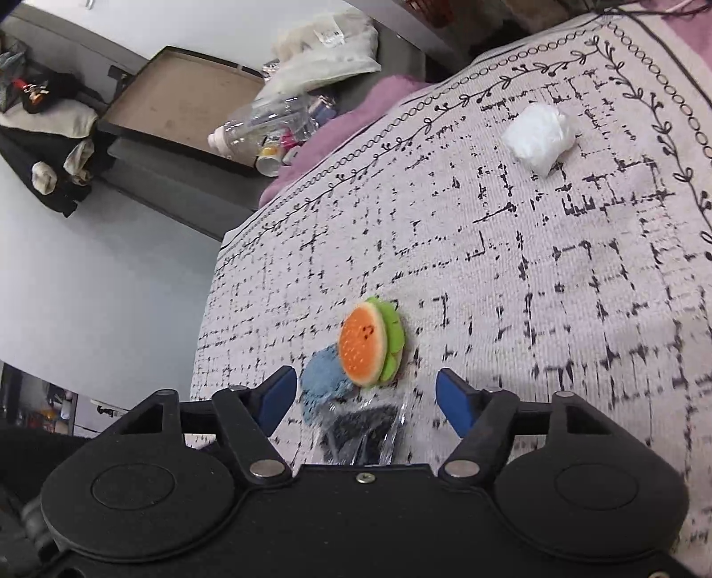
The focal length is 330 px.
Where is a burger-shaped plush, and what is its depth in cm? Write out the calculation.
Position in the image: (372, 340)
Endpoints: (358, 385), (385, 302)
Apparent size = √((385 - 358)² + (385 - 302)²) = 87 px
Real size ≈ 5.9 cm
Distance from the camera = focal length · real size / apparent size = 330 · 5.9 / 87 = 22.4 cm
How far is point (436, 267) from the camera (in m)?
0.227
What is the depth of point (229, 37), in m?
0.625
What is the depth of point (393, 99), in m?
0.371
